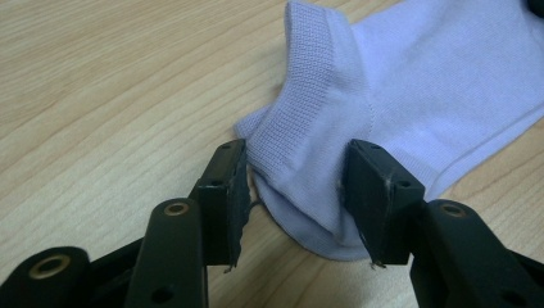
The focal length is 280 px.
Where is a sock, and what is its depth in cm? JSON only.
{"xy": [418, 81], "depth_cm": 12.4}
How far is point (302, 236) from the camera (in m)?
0.103
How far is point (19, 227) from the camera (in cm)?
10.2
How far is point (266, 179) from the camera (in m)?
0.099
